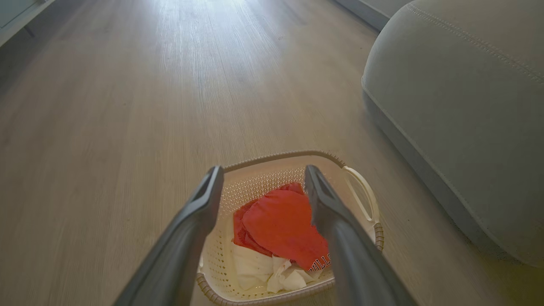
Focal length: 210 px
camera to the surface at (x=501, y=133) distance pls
about 30.8 cm
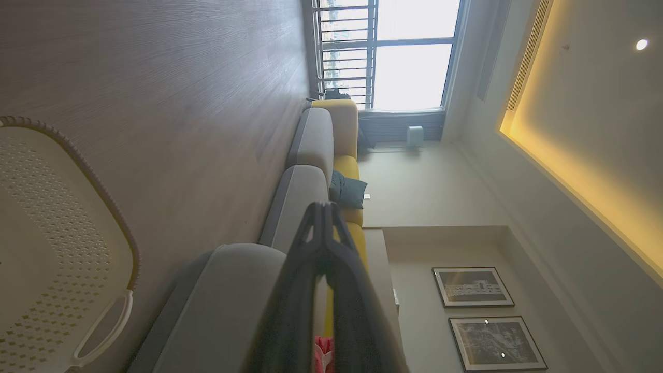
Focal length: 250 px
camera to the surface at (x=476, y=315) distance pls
about 204.4 cm
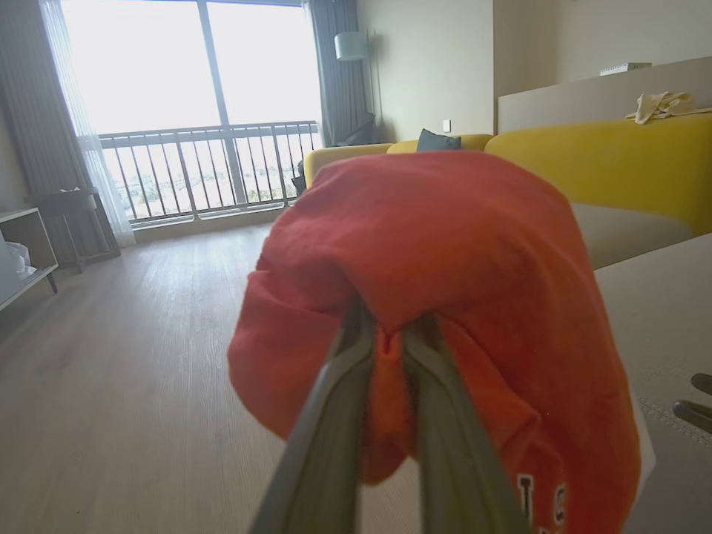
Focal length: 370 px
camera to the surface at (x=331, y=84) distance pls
about 337.2 cm
